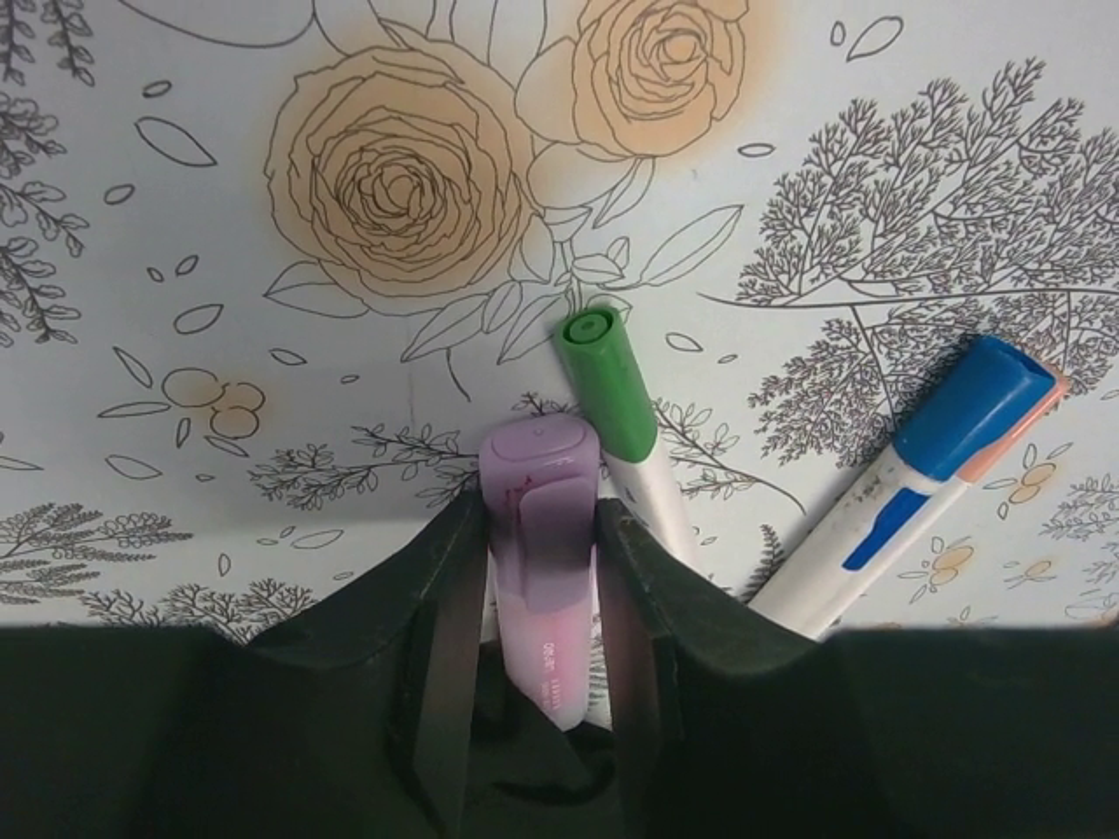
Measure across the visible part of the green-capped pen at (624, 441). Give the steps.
Physical size: about 1.1 cm
Edge pixels: (603, 449), (656, 430)
Size in the image = sqrt((656 - 603)^2 + (449 - 430)^2) = 56 px
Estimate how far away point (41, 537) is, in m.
0.132
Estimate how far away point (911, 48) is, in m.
0.103
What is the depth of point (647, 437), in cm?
13.7
